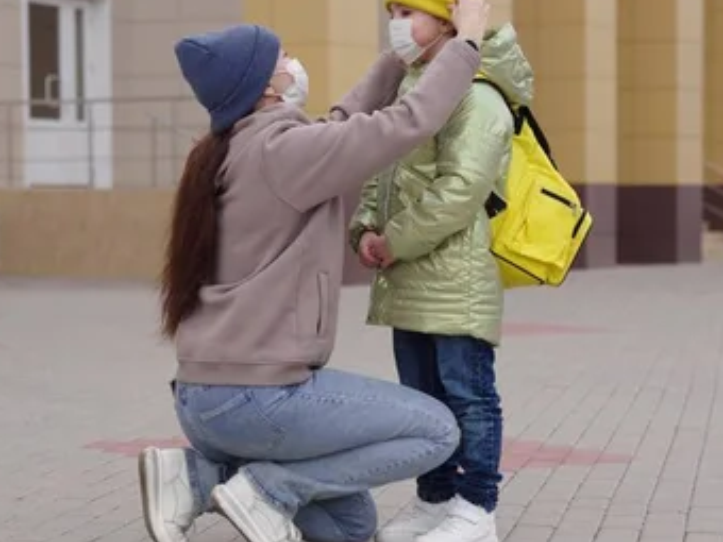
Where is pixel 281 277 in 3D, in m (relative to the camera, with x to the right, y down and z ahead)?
(-0.23, 0.02, 5.12)

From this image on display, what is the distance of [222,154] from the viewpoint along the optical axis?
5.22 meters

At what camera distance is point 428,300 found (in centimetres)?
539

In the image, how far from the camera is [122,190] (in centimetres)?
1968

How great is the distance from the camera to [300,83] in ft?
17.9

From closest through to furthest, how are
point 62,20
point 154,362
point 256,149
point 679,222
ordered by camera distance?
point 256,149, point 154,362, point 62,20, point 679,222

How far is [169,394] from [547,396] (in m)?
2.02

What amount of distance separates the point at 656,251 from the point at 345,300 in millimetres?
11380

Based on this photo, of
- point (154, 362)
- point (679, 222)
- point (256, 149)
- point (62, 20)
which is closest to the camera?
point (256, 149)

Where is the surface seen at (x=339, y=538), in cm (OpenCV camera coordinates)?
(-7, 82, 555)

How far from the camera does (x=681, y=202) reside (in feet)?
89.8

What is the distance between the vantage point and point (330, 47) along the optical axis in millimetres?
18158

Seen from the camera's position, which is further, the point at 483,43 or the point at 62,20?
the point at 62,20

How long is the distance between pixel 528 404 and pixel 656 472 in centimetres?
220

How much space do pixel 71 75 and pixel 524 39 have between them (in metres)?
6.72

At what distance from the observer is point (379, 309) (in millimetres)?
5541

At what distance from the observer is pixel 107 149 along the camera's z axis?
22.6 m

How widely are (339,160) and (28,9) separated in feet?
56.3

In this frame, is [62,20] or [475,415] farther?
[62,20]

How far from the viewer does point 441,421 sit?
532cm

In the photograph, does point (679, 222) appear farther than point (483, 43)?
Yes

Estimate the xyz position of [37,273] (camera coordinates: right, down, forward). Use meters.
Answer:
(-3.64, 0.02, 20.28)

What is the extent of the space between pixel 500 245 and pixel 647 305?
1217 cm
